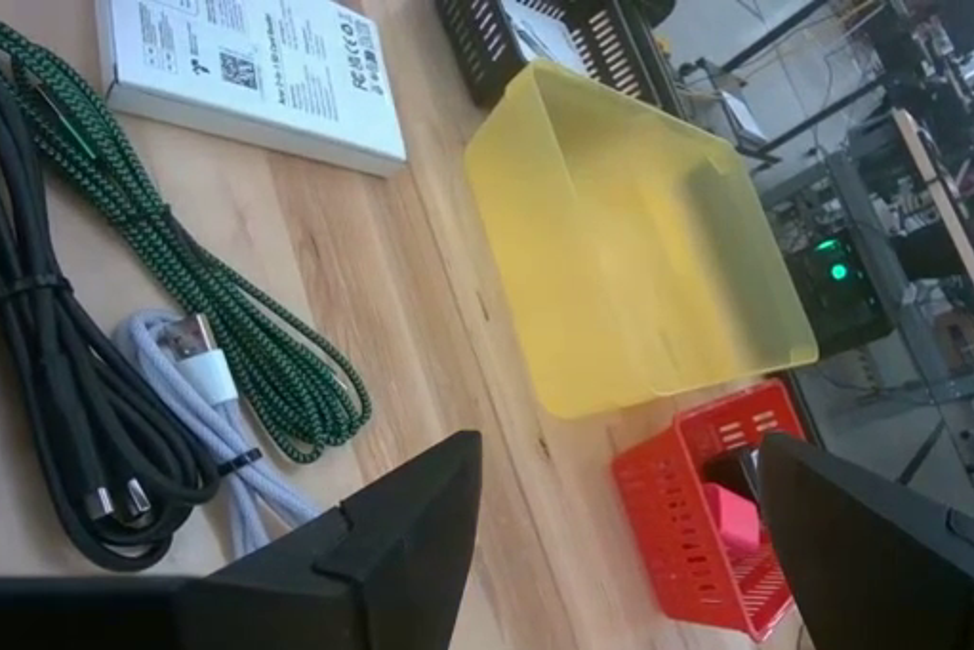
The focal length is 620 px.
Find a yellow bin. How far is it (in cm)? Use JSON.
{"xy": [658, 311], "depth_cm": 45.0}
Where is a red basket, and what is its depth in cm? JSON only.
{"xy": [721, 589], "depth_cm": 29.7}
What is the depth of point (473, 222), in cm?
33.7
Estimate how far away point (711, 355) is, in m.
0.481
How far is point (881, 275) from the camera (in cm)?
257.7
